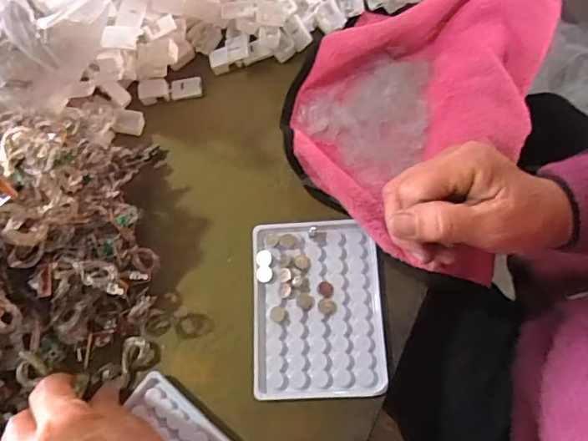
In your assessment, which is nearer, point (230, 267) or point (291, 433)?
point (291, 433)

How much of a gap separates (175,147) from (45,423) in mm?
246

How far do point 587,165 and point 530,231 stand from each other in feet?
0.244

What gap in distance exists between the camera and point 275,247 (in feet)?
1.286

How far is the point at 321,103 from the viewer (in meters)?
0.428

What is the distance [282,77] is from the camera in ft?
1.469

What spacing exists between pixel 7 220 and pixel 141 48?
0.621 feet

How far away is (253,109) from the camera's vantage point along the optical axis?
444mm

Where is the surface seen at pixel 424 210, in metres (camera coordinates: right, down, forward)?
(0.081, -0.006, 0.309)

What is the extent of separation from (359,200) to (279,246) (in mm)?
72

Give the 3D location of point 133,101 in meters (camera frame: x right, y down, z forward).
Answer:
(-0.144, -0.106, 0.448)

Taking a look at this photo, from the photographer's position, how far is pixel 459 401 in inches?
15.56

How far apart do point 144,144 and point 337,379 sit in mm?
253

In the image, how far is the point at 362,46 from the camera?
1.393ft

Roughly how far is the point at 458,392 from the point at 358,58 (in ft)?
0.944

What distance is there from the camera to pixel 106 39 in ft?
1.293

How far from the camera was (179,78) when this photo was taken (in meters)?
0.456

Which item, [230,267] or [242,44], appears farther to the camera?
[242,44]

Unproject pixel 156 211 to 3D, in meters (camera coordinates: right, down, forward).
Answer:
(-0.114, -0.007, 0.414)

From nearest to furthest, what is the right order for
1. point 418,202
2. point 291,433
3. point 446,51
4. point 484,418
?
point 418,202
point 291,433
point 484,418
point 446,51

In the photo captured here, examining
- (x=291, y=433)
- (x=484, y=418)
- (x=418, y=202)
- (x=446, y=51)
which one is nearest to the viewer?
(x=418, y=202)

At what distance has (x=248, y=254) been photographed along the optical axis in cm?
40.0

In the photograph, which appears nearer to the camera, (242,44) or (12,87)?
(12,87)
